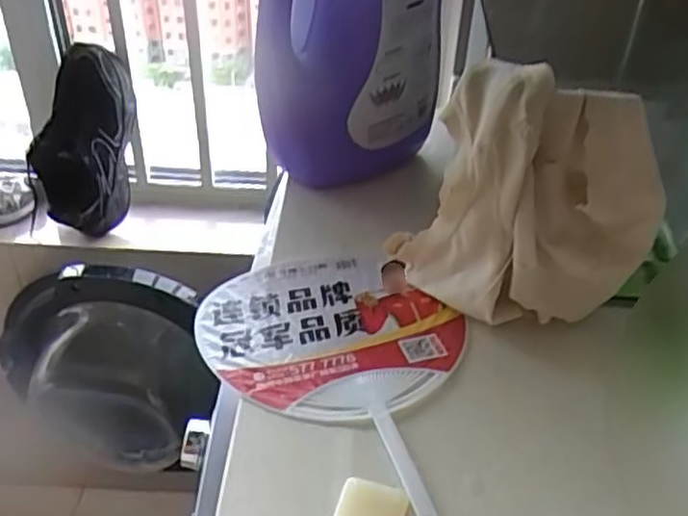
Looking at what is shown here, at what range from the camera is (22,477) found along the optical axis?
1380 mm

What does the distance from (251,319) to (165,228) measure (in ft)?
2.108

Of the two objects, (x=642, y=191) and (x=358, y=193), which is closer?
(x=642, y=191)

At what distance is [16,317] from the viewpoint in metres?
1.068

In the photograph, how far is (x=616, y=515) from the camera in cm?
45.7

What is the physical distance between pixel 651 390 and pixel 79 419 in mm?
840

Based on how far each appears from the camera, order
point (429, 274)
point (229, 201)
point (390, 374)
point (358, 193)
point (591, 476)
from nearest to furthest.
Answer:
point (591, 476), point (390, 374), point (429, 274), point (358, 193), point (229, 201)

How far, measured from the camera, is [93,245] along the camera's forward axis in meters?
1.065

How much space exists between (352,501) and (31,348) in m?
0.800

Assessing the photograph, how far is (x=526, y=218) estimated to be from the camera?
0.526 metres

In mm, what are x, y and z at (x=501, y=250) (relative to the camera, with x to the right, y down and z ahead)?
(123, -6, 543)

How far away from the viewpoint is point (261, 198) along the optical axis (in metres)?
1.166

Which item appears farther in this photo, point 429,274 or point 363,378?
point 429,274

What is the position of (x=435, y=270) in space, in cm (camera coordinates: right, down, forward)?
(7.7, 1.0, 58.7)

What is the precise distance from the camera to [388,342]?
560 millimetres

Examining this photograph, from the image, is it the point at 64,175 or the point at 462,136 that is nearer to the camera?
the point at 462,136

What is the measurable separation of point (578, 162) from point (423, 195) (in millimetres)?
248

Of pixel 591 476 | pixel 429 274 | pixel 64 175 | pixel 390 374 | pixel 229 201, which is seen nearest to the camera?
pixel 591 476

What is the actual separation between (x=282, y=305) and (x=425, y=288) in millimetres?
125

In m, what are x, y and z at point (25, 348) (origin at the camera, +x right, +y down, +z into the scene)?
(-0.490, 0.140, 1.073)

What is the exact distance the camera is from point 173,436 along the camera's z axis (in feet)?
3.365

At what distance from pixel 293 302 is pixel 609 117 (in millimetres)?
287

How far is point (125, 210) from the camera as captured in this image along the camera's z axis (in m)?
1.117
